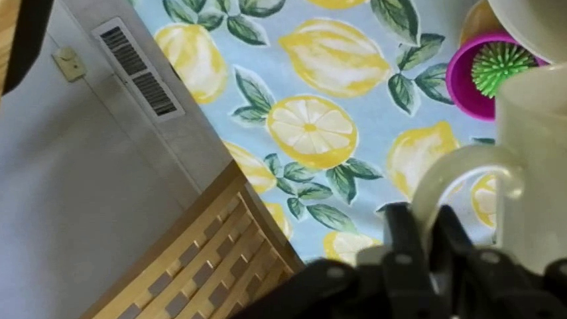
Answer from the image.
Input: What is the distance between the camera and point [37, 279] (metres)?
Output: Approximately 1.31 meters.
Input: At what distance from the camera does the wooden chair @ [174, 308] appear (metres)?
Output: Approximately 0.83 meters.
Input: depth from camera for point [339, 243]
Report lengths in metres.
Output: Approximately 0.50 meters.
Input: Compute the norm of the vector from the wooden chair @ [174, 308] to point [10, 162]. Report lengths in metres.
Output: Approximately 0.71 meters.
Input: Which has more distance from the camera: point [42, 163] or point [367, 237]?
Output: Point [42, 163].
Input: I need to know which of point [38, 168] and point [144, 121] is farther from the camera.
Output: Point [144, 121].
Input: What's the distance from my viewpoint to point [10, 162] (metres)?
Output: Approximately 1.29 meters.
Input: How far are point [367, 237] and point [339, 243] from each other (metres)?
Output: Approximately 0.04 meters.
